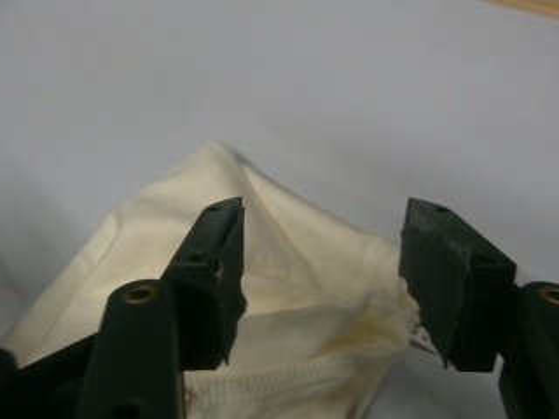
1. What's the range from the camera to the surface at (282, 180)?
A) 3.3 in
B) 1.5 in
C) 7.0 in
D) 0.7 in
C) 7.0 in
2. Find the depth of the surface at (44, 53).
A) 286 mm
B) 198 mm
A) 286 mm
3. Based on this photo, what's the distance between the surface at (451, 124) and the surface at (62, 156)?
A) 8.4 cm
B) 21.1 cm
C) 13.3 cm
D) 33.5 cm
B) 21.1 cm
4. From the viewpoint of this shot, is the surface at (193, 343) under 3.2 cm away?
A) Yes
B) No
B) No
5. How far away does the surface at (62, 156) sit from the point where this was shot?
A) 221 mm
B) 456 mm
A) 221 mm
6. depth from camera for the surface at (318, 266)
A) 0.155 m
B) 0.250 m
A) 0.155 m
